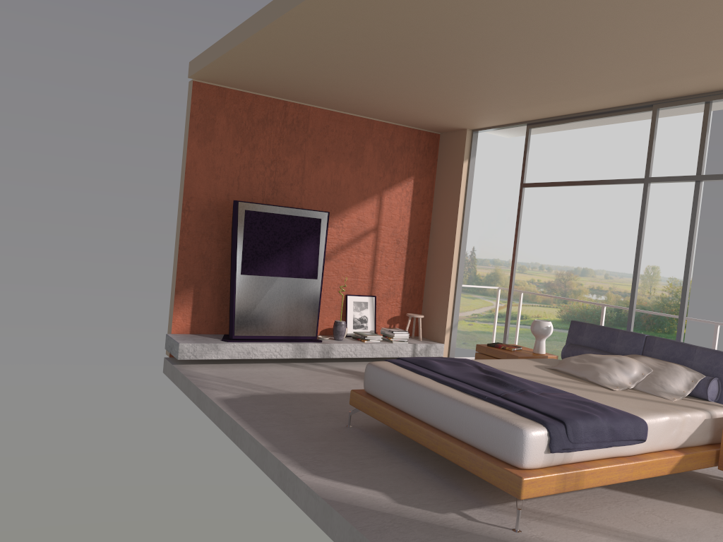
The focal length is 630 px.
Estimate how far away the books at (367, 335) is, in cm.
807.4
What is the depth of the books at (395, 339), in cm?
826.1
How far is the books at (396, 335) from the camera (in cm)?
825.4
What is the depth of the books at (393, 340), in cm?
825.7
